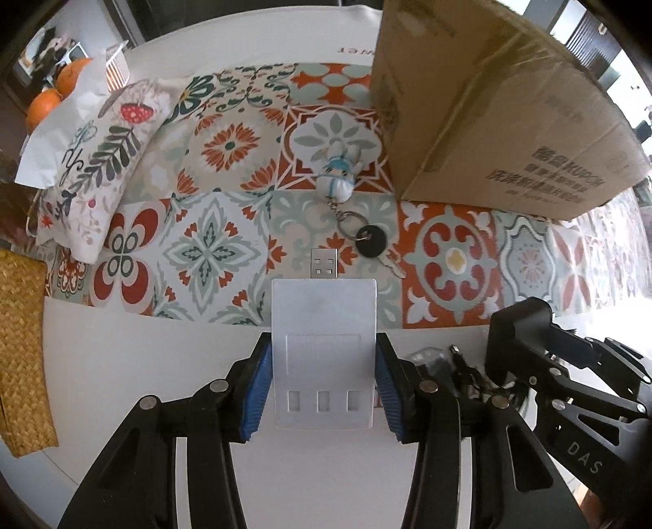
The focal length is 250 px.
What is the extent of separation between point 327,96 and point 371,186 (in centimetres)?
11.7

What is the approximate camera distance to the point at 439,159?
0.394ft

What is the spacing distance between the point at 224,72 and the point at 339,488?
1.440 ft

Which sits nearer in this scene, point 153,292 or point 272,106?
point 153,292

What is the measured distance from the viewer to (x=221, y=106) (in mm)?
200

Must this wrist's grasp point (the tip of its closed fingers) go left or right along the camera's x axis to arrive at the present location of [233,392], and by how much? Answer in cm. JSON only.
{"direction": "left", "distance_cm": 3.1}

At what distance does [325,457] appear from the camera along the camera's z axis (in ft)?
0.474

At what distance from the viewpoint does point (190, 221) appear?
17.4 centimetres

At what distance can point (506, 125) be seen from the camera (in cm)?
8.0

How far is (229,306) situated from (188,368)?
0.058m

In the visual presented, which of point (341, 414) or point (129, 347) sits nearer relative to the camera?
point (341, 414)

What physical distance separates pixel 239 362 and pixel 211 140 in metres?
0.200

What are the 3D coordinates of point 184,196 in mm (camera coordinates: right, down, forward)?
(-115, -67, 178)

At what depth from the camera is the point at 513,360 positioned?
0.359 ft

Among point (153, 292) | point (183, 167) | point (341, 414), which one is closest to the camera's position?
point (341, 414)

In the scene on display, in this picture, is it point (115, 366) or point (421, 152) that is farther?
point (115, 366)

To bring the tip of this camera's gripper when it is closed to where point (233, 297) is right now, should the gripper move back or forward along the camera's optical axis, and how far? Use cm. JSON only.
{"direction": "forward", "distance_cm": 3.4}

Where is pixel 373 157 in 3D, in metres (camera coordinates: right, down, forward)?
(0.042, -0.099, 0.188)

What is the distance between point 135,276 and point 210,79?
0.245 meters

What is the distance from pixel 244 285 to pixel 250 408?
10.5 centimetres

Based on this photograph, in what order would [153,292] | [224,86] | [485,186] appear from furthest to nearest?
[224,86] → [153,292] → [485,186]

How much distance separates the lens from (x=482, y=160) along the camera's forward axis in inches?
4.46

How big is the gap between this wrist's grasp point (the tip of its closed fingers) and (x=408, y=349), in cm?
6.7

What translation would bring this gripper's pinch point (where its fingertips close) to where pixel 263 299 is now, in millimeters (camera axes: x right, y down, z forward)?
(-40, -19, 34)

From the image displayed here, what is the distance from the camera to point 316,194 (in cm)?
18.0

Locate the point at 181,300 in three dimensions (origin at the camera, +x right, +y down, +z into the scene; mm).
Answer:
(-104, 17, 163)

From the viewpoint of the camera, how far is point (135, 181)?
182 mm
